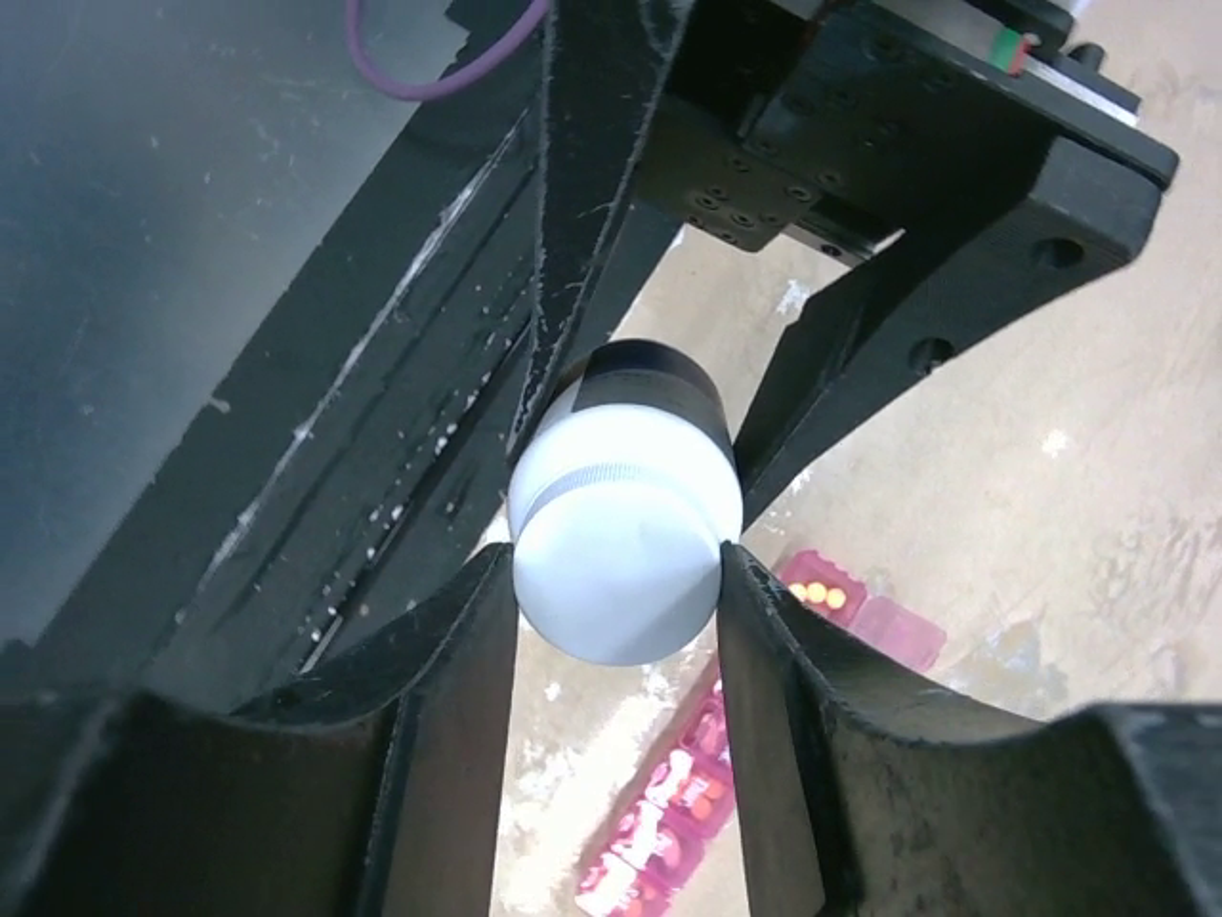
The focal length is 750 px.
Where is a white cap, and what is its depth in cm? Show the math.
Location: (625, 497)
Edge pixels: (576, 656), (658, 410)
Span in pixels = √((658 - 576)² + (656 - 410)²) = 259 px
True span ≈ 5.1 cm
Distance = focal length × true span / span in pixels = 750 × 5.1 / 259 = 14.8 cm
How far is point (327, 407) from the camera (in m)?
0.374
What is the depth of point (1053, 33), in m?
0.112
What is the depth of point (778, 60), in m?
0.139
